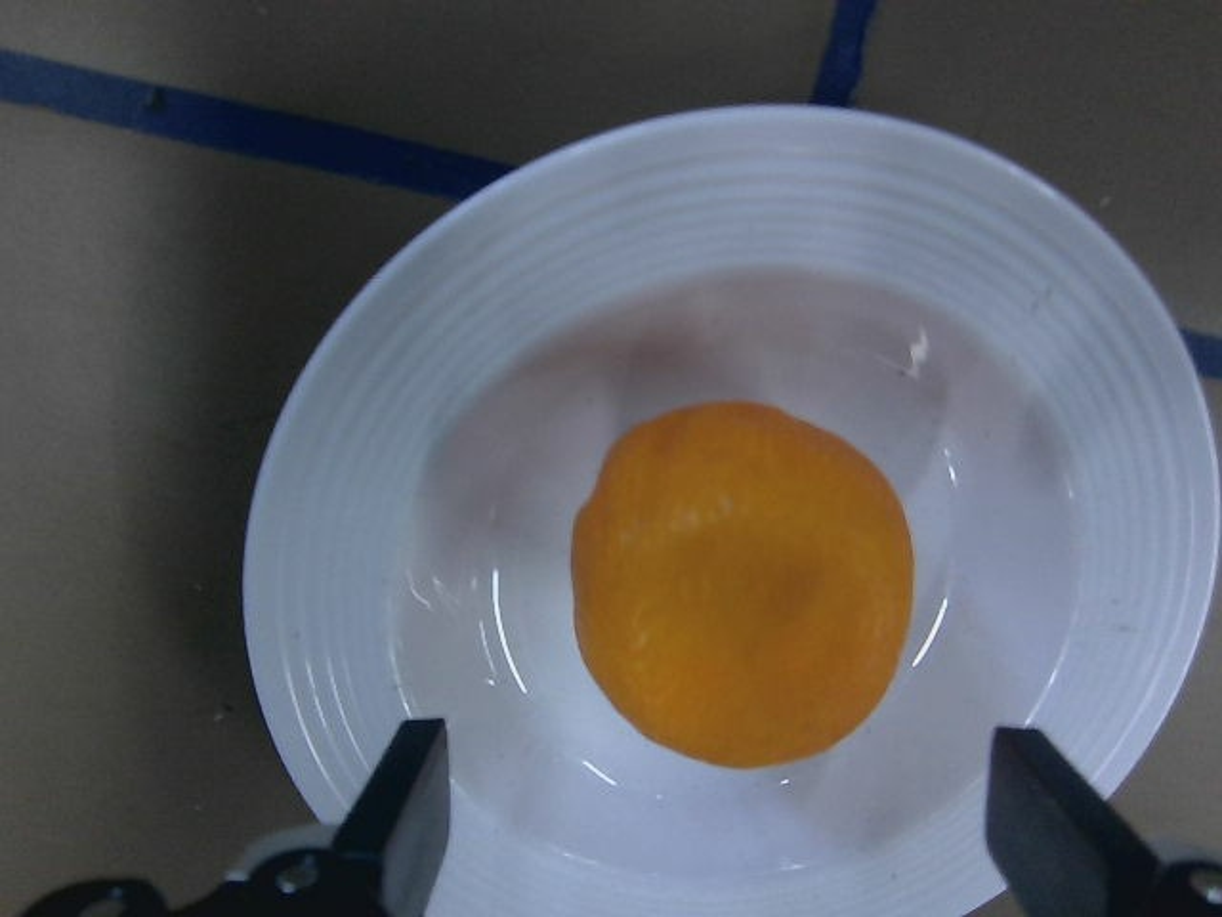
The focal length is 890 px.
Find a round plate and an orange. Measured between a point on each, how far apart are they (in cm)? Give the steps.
Round plate: pixel (860, 272), depth ~ 19.5 cm
Orange: pixel (745, 545), depth ~ 18.6 cm
Gap in the image plane ~ 6.5 cm
Depth gap = 19.5 - 18.6 = 0.9 cm
Total distance = sqrt(gap in the image plane**2 + depth gap**2) = sqrt(6.5**2 + 0.9**2) = 6.6 cm
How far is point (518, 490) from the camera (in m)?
0.212
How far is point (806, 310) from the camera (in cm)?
19.9
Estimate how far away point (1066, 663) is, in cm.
24.1
